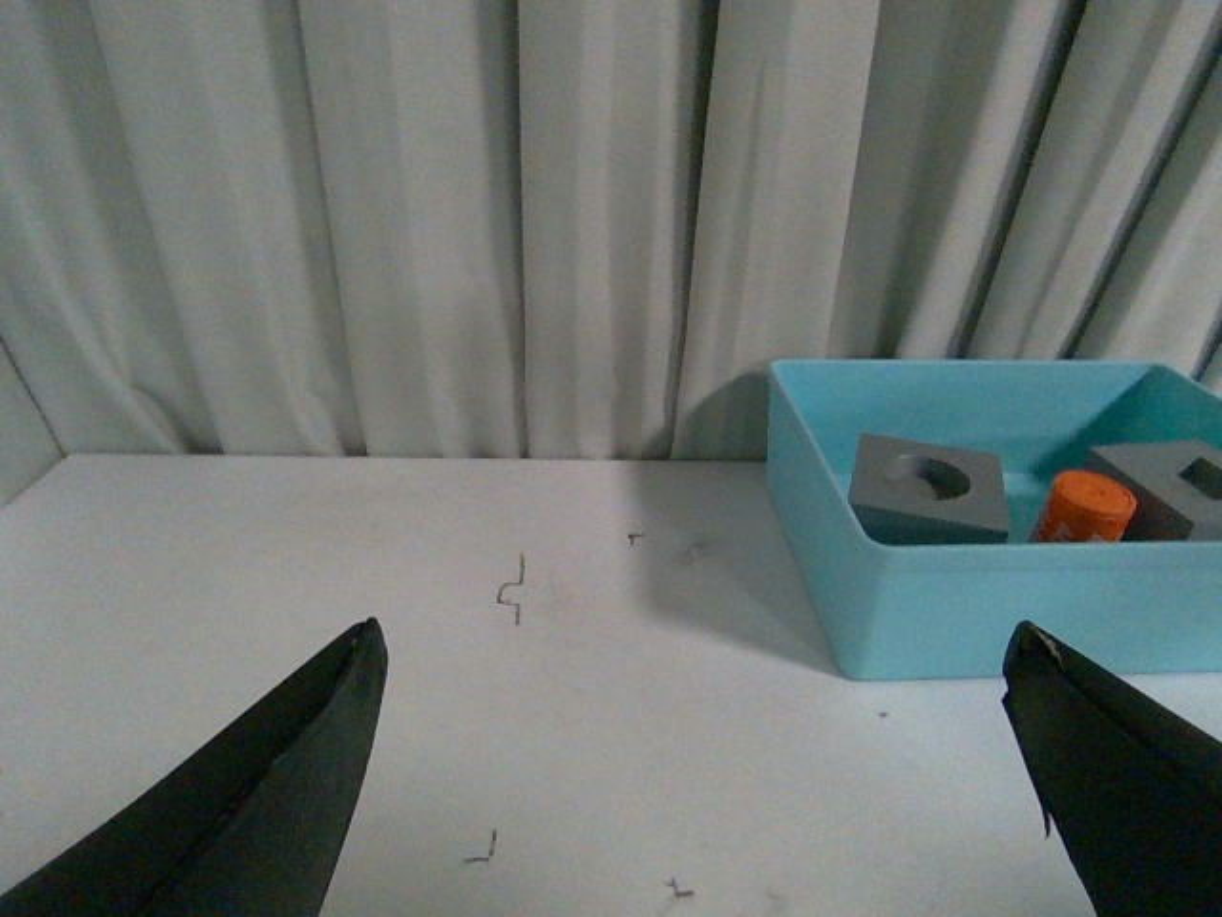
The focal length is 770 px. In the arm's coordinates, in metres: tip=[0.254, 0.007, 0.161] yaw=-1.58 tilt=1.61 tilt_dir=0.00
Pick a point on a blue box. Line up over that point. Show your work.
Blue box: pixel (993, 595)
Spot straight below the gripper: below the picture
Error right in the picture ≈ 0.197 m
Error up in the picture ≈ 0.239 m
Picture right, in the arm's axes = (cos(yaw), sin(yaw)) = (cos(-1.58), sin(-1.58)) = (-0.009, -1.000)
Picture up, in the arm's axes = (-sin(yaw), cos(yaw)) = (1.000, -0.009)
Move = error right × picture right + error up × picture up = 0.197 × (-0.009, -1.000) + 0.239 × (1.000, -0.009) = (0.237, -0.199) m
Goal = tip + move = (0.254, 0.007) + (0.237, -0.199) = (0.491, -0.192) m
Length of the move = √(0.237² + (-0.199)²) = 0.309 m
Already lined up (within 0.02 m)? 0.309 ≥ 0.02, so no
